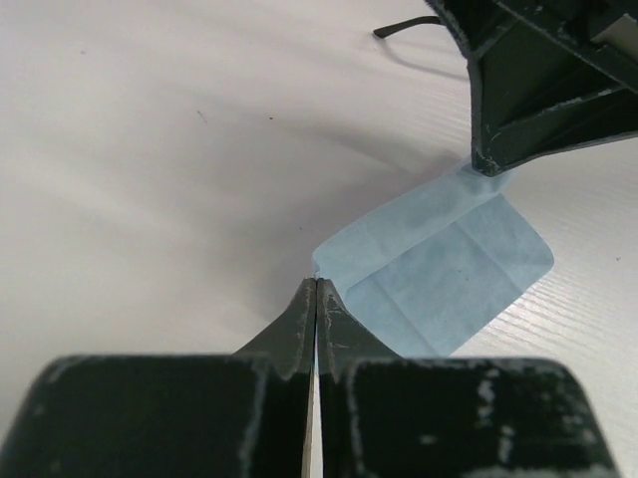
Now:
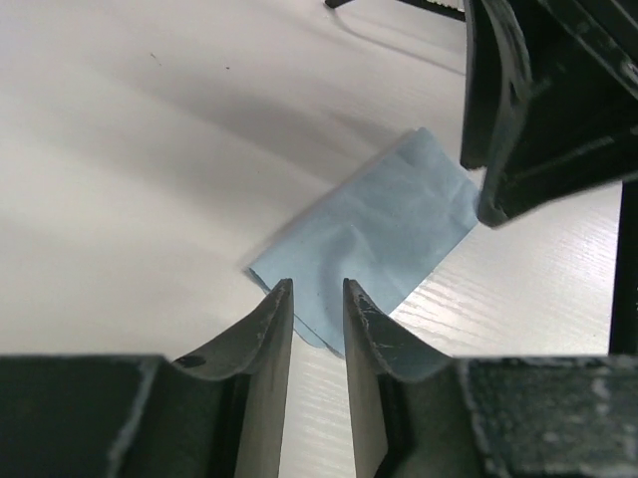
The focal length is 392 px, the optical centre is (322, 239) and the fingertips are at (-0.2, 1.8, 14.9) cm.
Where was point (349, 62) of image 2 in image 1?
[399, 96]
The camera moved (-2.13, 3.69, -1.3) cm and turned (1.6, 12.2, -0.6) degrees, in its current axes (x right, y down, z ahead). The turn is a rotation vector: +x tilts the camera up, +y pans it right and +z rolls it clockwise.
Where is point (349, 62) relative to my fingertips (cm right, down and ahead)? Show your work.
Match in image 1: (399, 96)
Lens distortion: small
With the camera's turn undone = (399, 96) rotated by (-1.6, -12.2, 0.6) degrees = (316, 111)
Shift in y = 111 − 62 = 49 px
Pixels from centre = 111 − 239 = -128 px
Depth = (focal length × move down − pixels from centre × move ahead) ÷ shift = (392 × 3.69 − (-128) × (-1.3)) ÷ 49 = (1446.48 − 166.4) ÷ 49 = 1280.08 ÷ 49 = 26.1 cm
Right of the camera = (x − centre x) × depth ÷ focal length = (349 − 322) × 26.1 ÷ 392 = 1.8 cm
Down from the camera = (y − centre y) × depth ÷ focal length = (62 − 239) × 26.1 ÷ 392 = -11.8 cm
Offset = (right, down, depth) − fingertips = (1.8, -11.8, 26.1) − (-0.2, 1.8, 14.9) = (2.0, -13.6, 11.2) cm
Between the fingers? no
